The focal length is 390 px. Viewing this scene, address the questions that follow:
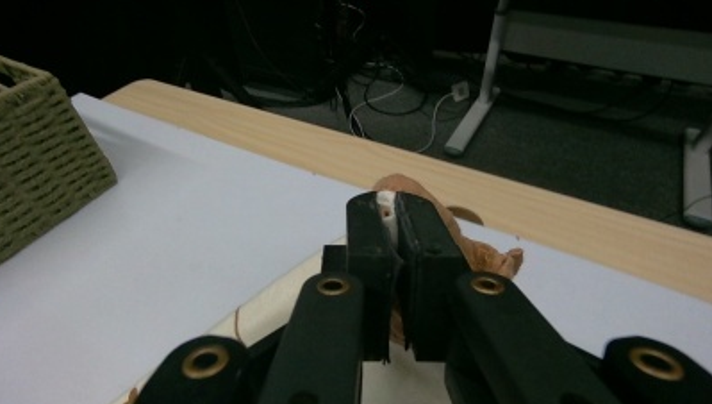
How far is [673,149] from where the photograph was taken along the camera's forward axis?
1381mm

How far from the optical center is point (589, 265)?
0.973 feet

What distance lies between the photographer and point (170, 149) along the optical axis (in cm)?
43.8

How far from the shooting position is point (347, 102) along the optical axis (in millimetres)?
1664

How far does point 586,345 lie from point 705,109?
1.83m

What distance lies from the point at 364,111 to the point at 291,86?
0.32 m

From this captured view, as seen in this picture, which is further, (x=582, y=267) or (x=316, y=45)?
(x=316, y=45)

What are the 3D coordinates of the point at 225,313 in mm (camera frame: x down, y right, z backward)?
(83, -96, -286)

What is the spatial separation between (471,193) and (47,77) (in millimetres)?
395

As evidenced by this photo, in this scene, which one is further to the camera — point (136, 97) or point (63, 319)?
point (136, 97)

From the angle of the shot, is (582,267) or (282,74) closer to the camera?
(582,267)

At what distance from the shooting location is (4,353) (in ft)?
0.89

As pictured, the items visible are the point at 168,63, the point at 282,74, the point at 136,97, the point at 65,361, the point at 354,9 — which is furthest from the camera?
the point at 354,9

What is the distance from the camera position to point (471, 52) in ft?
5.89

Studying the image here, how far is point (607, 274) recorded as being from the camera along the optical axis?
0.29 meters

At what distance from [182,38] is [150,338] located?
1389 millimetres

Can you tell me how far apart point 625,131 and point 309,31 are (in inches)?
50.09

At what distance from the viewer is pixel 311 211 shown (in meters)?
0.36

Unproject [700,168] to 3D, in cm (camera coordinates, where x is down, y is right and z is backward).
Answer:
(-10.7, 111.6, -125.8)

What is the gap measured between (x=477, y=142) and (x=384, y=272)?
147.7 cm

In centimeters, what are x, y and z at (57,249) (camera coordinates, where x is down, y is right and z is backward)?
(4.2, -26.4, -33.9)

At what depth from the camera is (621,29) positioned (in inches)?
48.33

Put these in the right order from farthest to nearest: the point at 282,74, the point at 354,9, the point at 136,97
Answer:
the point at 354,9 → the point at 282,74 → the point at 136,97
